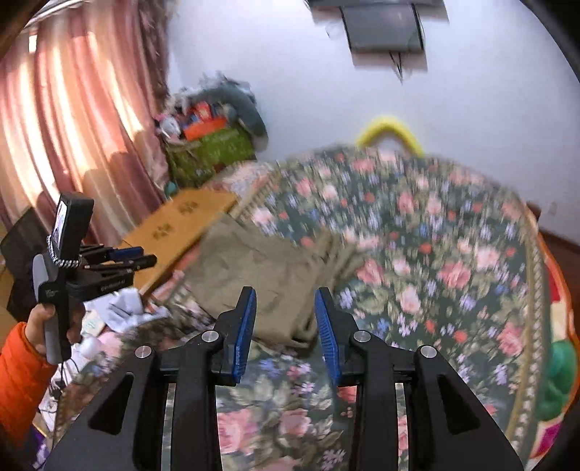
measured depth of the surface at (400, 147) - 108.5 cm
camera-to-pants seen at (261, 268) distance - 35.0 cm
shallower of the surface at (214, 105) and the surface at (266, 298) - the surface at (266, 298)
